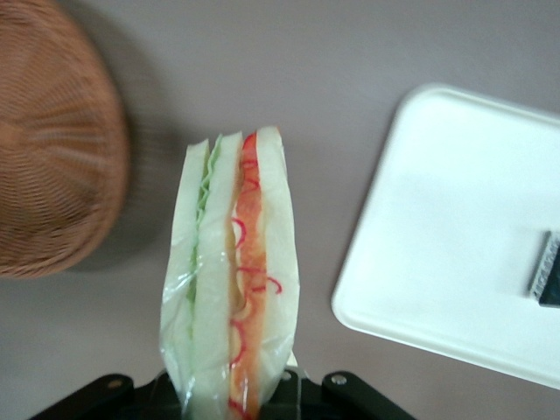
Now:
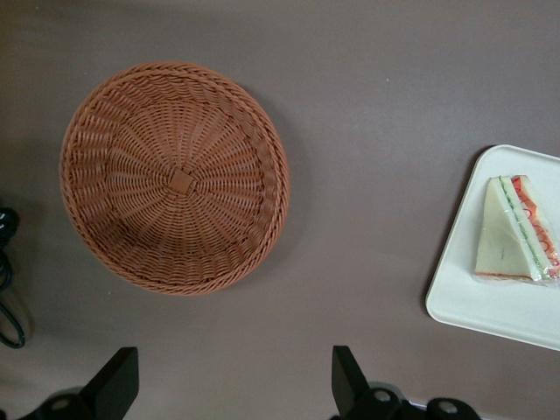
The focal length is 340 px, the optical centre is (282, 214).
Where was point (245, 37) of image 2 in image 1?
out of view
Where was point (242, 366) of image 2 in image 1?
[120, 363]
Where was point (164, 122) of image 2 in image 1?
out of view
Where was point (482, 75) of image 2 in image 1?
out of view
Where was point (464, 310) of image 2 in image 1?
[385, 316]
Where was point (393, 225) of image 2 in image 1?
hidden
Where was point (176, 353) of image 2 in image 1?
[44, 344]
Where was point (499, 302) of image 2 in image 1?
[432, 309]
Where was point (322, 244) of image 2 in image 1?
hidden
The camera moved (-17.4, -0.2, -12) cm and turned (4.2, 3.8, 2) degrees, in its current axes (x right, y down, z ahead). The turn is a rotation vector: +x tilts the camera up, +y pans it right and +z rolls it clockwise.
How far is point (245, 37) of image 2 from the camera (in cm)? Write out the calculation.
Same point in image 1: out of view, so can't triangulate
Depth: about 43.5 cm
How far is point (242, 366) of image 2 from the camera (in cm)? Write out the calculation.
Same point in image 1: (120, 363)
Lens distortion: small
Without the rotation = (120, 363) rotated by (-4.2, -3.8, -2) degrees = (91, 406)
Shift in x = 91 - 242 = -151 px
Pixels from centre = 91 - 282 = -191 px
Depth = (focal length * move right - pixels from centre * move ahead) / shift = (340 * (-17.4) - (-191) * (-12)) / (-151) = (-5916 - 2292) / (-151) = -8208 / (-151) = 54.4 cm
